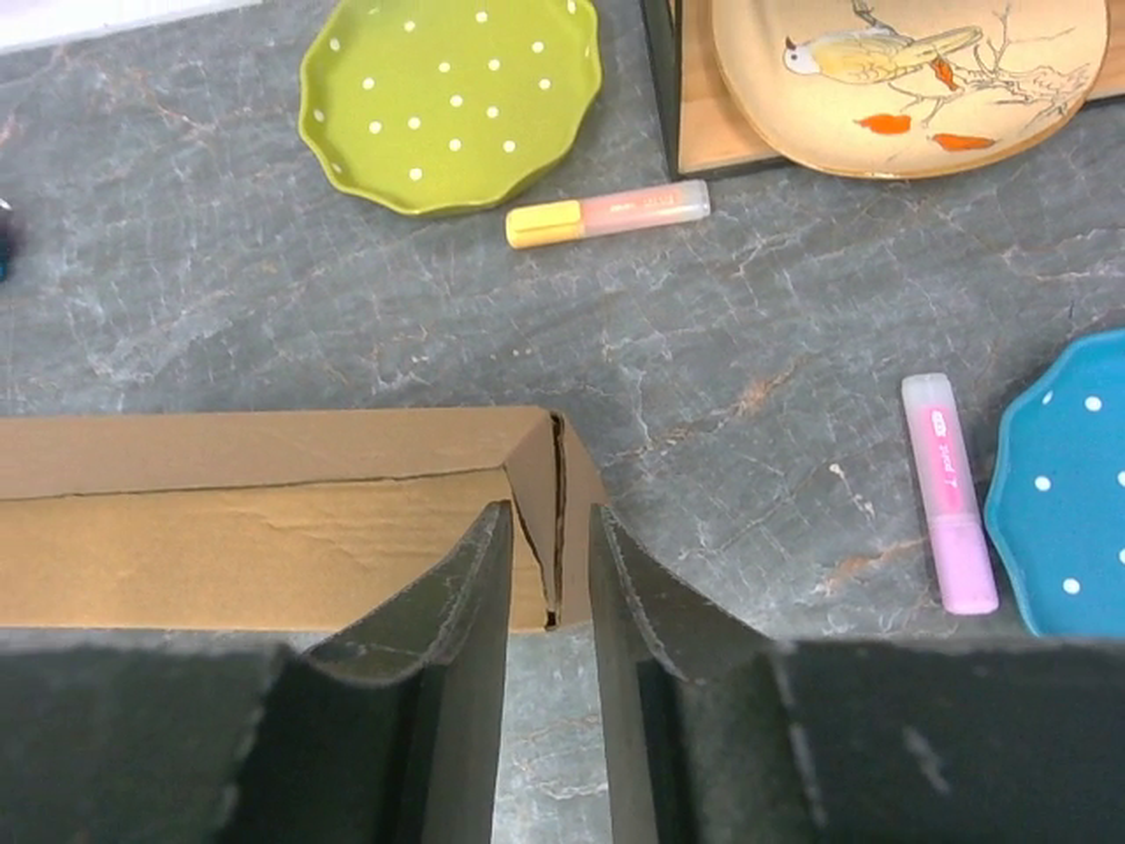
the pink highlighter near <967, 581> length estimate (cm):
11.8
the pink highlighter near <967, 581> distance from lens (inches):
12.6
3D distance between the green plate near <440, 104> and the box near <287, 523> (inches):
13.1
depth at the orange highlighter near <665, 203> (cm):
39.1
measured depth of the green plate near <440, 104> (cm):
43.5
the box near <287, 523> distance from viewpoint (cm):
19.6
